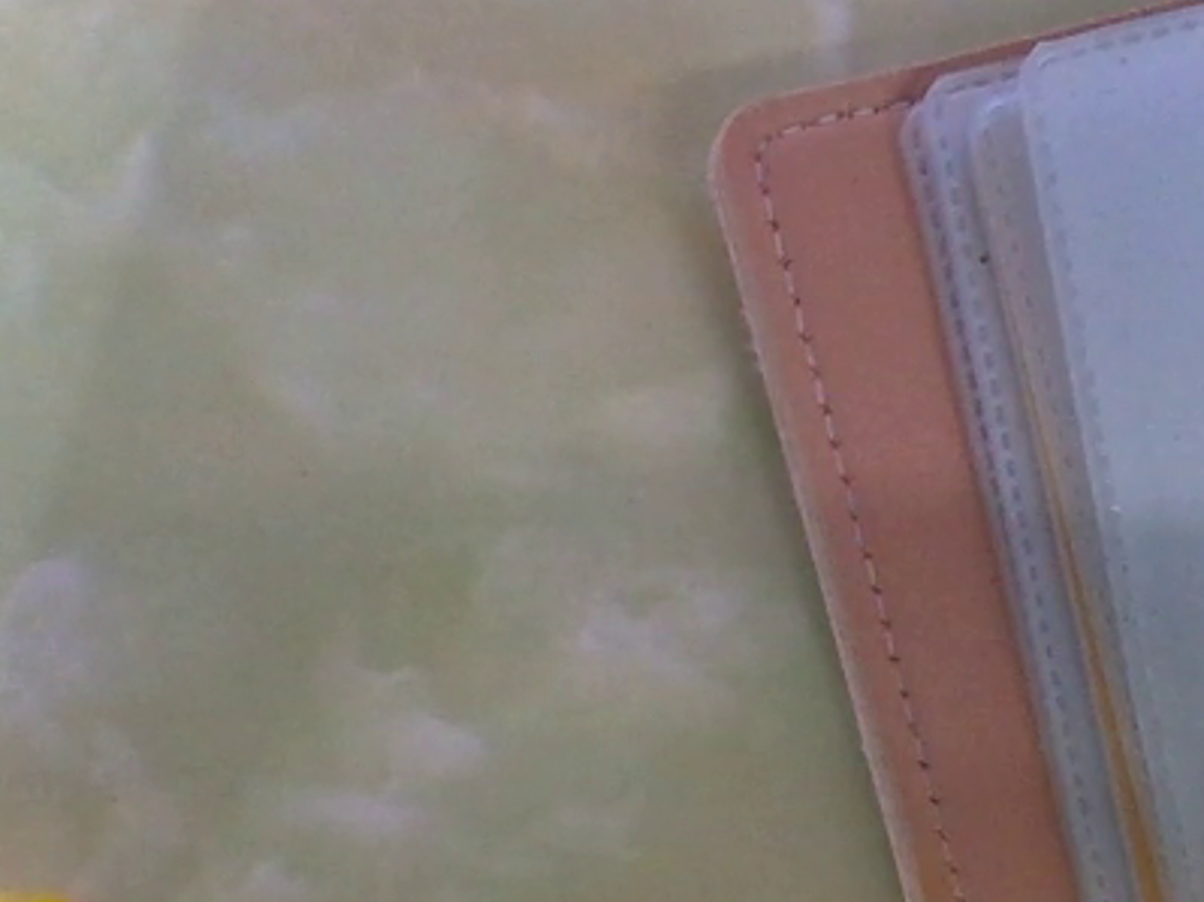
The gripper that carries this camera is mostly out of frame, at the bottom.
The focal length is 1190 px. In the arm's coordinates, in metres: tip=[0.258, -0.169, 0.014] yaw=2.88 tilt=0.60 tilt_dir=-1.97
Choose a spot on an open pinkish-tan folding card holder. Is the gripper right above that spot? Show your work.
Open pinkish-tan folding card holder: at (894, 698)
Where the gripper would land: (662, 874)
Error right in the picture ≈ 0.019 m
Error up in the picture ≈ 0.014 m
Picture right, in the arm's axes = (cos(yaw), sin(yaw)) = (cos(2.88), sin(2.88)) = (-0.966, 0.259)
Picture up, in the arm's axes = (-sin(yaw), cos(yaw)) = (-0.259, -0.966)
Move = error right × picture right + error up × picture up = 0.019 × (-0.966, 0.259) + 0.014 × (-0.259, -0.966) = (-0.022, -0.009) m
Target = tip + move = (0.258, -0.169) + (-0.022, -0.009) = (0.236, -0.178) m
Length of the move = √((-0.022)² + (-0.009)²) = 0.024 m
Lined up (within 0.02 m)? 0.024 ≥ 0.02, so no
